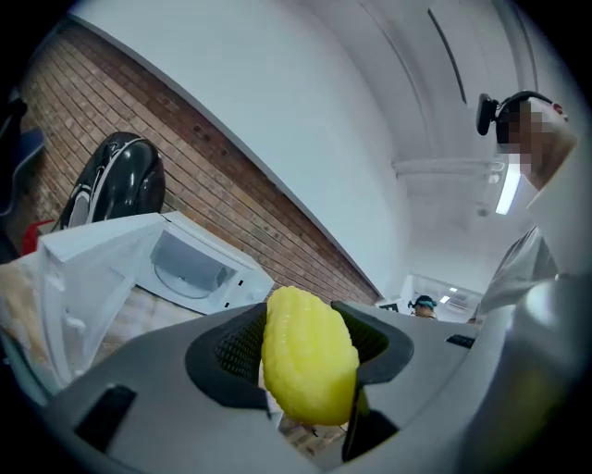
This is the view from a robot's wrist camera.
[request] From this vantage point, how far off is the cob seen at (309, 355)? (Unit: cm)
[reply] ~6.3 centimeters.
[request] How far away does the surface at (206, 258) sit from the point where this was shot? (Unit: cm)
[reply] ~56.0 centimeters.
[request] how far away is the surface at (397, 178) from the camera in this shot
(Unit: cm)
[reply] ~158.9 centimeters.
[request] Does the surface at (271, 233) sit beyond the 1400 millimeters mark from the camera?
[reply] No.
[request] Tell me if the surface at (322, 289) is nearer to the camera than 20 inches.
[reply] No.
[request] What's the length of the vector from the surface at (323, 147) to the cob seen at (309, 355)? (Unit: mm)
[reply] ~972 millimeters.
